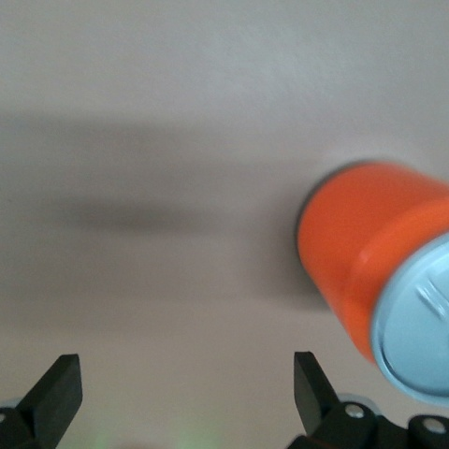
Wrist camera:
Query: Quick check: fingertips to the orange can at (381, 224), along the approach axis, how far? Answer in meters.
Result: Around 0.139 m.
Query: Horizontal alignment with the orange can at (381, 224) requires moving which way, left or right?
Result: Right.
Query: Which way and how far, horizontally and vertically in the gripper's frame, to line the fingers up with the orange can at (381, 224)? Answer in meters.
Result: 0.152 m right and 0.045 m up.
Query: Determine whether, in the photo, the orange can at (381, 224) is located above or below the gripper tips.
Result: Above.
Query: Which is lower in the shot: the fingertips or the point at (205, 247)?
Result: The fingertips.
